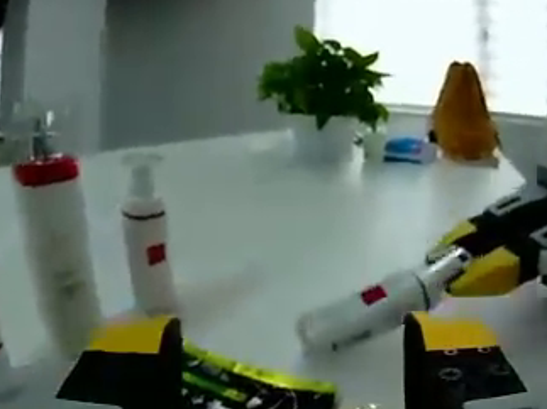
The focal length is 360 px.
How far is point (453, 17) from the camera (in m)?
2.130
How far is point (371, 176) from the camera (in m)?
0.817
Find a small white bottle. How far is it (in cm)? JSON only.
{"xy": [143, 210], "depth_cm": 24.4}
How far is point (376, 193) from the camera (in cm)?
66.8
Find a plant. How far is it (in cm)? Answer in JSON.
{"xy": [327, 80], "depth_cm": 95.1}
